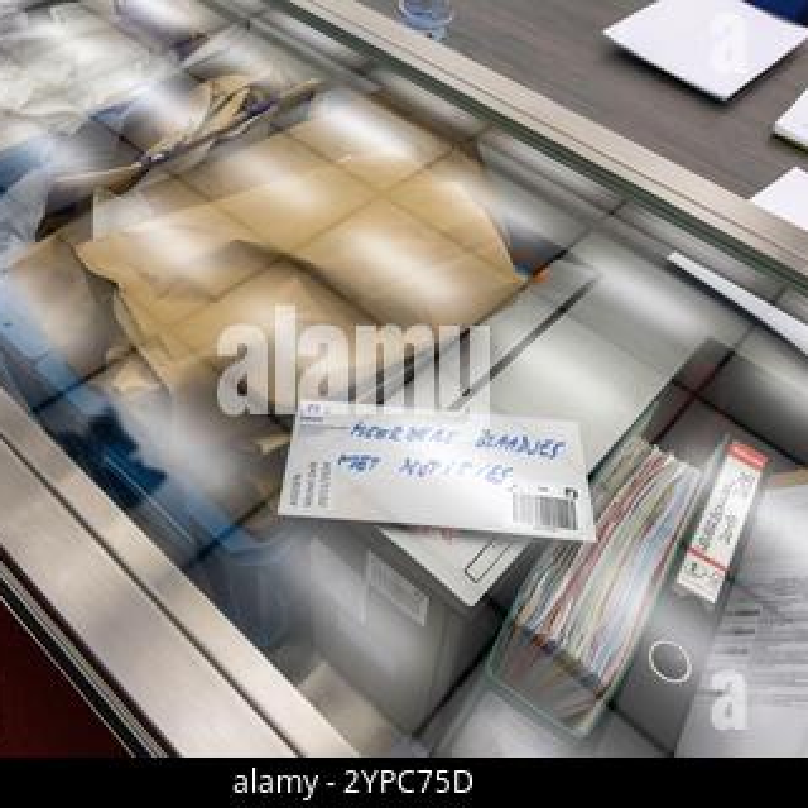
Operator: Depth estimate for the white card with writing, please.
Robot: About 92.0 cm
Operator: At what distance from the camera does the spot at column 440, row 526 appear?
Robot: About 87.3 cm
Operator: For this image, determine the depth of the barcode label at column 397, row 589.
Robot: About 88.5 cm
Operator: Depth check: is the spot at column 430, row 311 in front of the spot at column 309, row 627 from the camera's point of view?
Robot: Nope
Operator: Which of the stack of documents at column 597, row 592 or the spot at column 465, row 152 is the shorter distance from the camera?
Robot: The stack of documents at column 597, row 592
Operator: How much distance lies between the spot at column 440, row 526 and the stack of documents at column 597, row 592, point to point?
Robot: About 16.1 cm
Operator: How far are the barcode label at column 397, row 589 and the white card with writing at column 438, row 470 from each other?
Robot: About 12.1 cm
